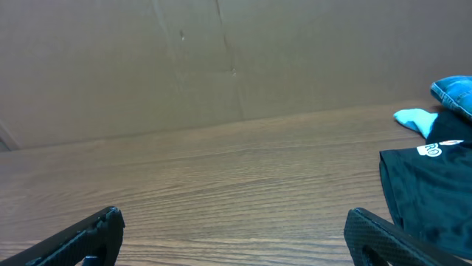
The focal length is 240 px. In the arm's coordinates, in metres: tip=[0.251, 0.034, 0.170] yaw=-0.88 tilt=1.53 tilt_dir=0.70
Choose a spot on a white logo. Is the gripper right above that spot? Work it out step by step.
White logo: pixel (432, 150)
Spot straight below the gripper: below the picture
Offset right in the picture: about 0.259 m
Offset up in the picture: about 0.228 m
Picture right, in the arm's axes = (cos(yaw), sin(yaw)) = (cos(-0.88), sin(-0.88)) = (0.637, -0.771)
Picture up, in the arm's axes = (-sin(yaw), cos(yaw)) = (0.771, 0.637)
Move = offset right * picture right + offset up * picture up = 0.259 * (0.637, -0.771) + 0.228 * (0.771, 0.637) = (0.341, -0.054) m
Target = tip + move = (0.251, 0.034) + (0.341, -0.054) = (0.592, -0.020) m
Length of the move = sqrt(0.341^2 + (-0.054)^2) = 0.345 m
Lined up (within 0.02 m)? 0.345 >= 0.02, so no
